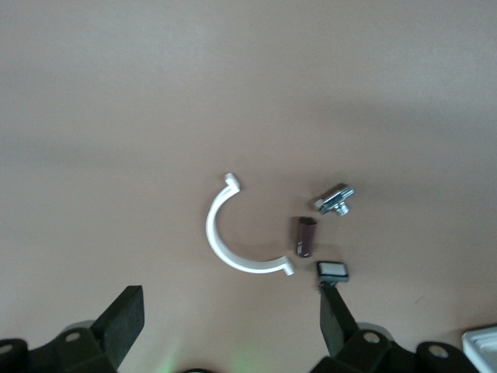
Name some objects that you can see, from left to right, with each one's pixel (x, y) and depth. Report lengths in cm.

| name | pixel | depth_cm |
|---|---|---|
| white curved plastic handle | [233, 186] | 45.9 |
| dark brown cylinder | [307, 226] | 46.9 |
| silver metal fitting | [335, 199] | 45.8 |

